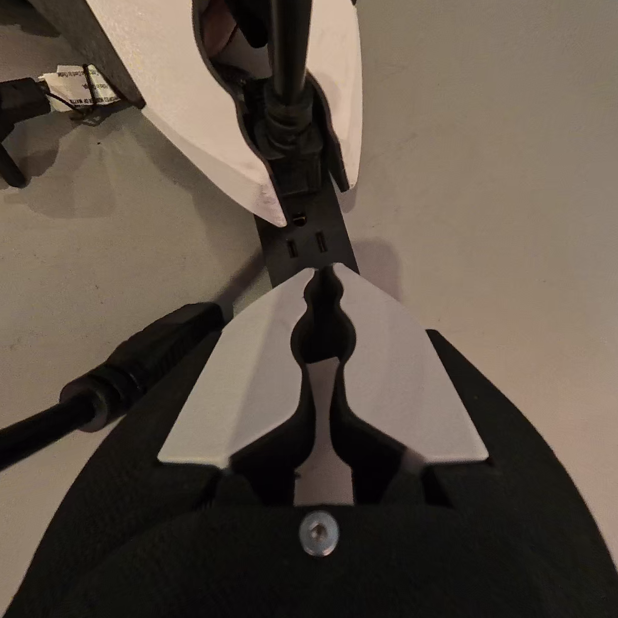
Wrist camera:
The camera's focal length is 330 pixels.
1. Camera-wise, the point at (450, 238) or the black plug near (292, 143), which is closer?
the black plug near (292, 143)
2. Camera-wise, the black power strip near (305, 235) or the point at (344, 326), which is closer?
the point at (344, 326)
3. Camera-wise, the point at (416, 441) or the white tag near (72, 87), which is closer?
the point at (416, 441)
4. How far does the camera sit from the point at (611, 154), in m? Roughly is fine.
0.18 metres
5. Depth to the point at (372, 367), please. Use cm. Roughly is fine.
9 centimetres
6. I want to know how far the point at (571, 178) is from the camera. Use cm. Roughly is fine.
17 centimetres
